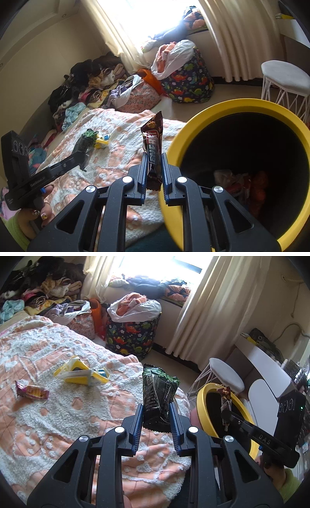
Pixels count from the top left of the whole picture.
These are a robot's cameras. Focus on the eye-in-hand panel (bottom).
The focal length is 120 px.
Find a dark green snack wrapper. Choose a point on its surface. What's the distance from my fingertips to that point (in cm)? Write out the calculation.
Where the fingertips would meet: at (155, 410), depth ≈ 13.1 cm
Dark green snack wrapper: at (158, 396), depth ≈ 11.6 cm
Forward = object depth - fingertip depth = 11.6 - 13.1 = -1.5 cm
Right of the fingertips ≈ 0.3 cm
Down from the fingertips ≈ -1.8 cm
Total distance = √(forward² + right² + down²) = √((-1.5)² + 0.3² + (-1.8)²) = 2.4 cm
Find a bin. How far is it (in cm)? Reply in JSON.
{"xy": [201, 403], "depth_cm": 24.8}
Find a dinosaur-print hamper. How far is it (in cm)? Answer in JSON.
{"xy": [131, 337], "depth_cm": 103.6}
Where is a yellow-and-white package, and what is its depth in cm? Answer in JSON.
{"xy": [81, 373], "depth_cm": 19.7}
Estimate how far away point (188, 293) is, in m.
1.05
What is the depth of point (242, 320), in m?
0.90
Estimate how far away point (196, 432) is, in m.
0.07
